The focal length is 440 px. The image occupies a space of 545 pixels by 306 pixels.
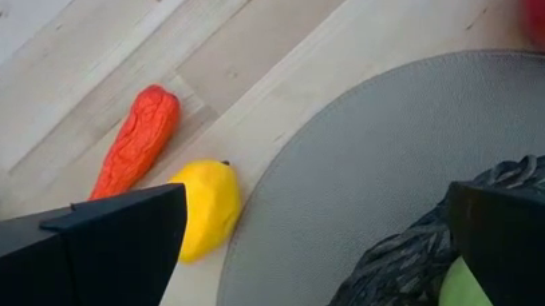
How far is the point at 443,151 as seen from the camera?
0.950 ft

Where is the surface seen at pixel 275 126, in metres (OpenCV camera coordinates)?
(0.002, -0.019, 0.297)

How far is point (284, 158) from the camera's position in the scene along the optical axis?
29.4 cm

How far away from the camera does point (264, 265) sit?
288 millimetres

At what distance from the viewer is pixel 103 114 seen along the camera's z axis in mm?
302

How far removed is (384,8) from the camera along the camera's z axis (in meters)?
0.301

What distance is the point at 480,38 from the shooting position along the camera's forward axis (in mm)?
296

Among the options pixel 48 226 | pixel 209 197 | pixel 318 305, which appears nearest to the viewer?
pixel 48 226

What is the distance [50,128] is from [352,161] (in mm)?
211

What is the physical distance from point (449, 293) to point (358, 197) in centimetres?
8.0

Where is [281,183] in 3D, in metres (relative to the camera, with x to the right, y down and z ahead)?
(0.006, 0.020, 0.293)

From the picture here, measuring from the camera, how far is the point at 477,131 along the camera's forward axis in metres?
0.290

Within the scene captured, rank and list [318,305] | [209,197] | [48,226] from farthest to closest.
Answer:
[318,305] → [209,197] → [48,226]

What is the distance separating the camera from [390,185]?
11.39 inches

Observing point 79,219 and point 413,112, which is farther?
point 413,112

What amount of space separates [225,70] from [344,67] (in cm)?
8.3

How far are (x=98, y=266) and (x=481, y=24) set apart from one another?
30.5 cm

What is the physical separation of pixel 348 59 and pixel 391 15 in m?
0.044

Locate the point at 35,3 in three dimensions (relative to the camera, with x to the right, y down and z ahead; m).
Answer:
(-0.175, -0.110, 0.312)

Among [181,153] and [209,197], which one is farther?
[181,153]

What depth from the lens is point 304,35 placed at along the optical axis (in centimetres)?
30.2

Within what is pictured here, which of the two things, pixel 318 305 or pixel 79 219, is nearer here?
pixel 79 219

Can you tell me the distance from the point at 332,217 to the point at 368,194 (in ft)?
0.093
